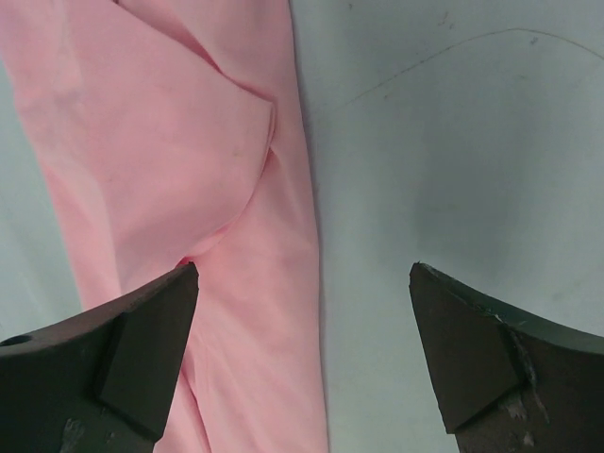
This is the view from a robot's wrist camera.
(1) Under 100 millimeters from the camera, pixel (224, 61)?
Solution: nope
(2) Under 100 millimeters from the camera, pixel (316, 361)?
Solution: nope
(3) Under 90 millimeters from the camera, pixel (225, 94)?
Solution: nope
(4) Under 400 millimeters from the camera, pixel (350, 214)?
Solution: yep
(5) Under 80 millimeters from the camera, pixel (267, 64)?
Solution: nope
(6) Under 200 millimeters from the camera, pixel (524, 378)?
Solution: yep
